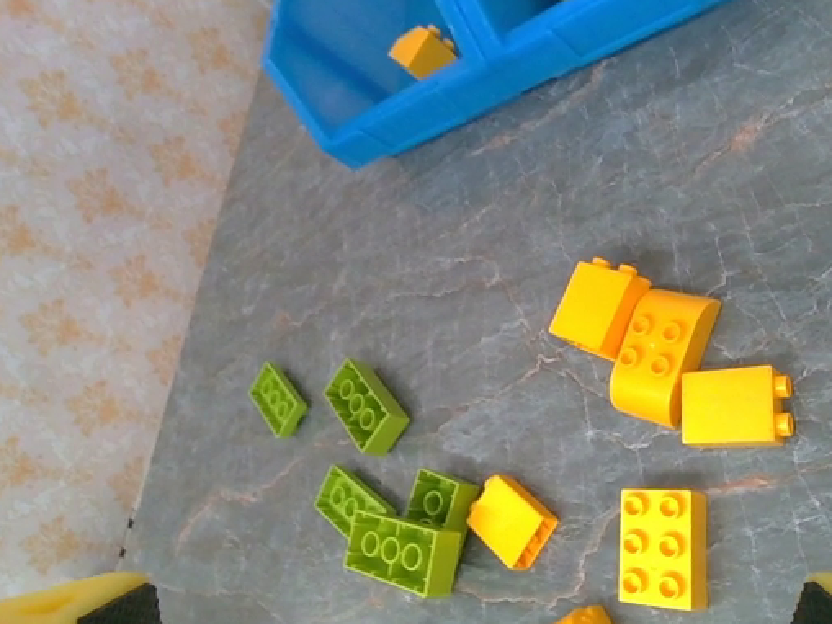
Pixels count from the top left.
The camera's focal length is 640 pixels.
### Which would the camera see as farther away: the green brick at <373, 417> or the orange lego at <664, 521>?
green brick

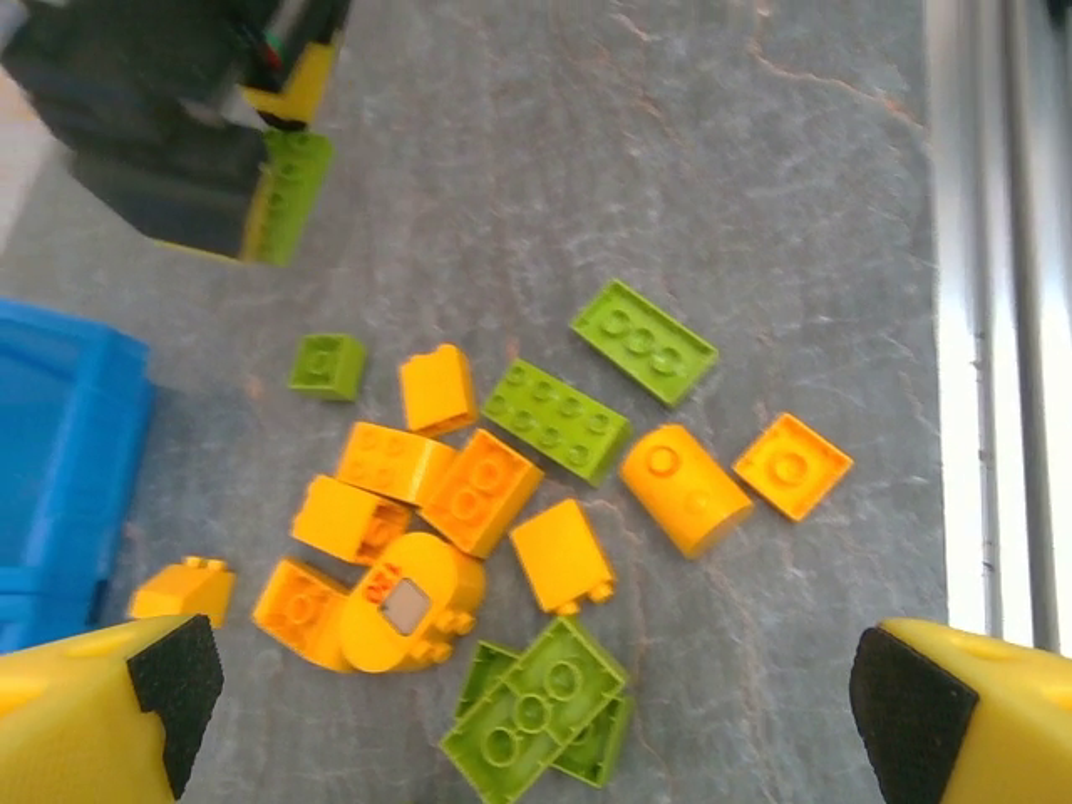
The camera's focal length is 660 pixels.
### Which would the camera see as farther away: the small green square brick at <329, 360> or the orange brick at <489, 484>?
small green square brick

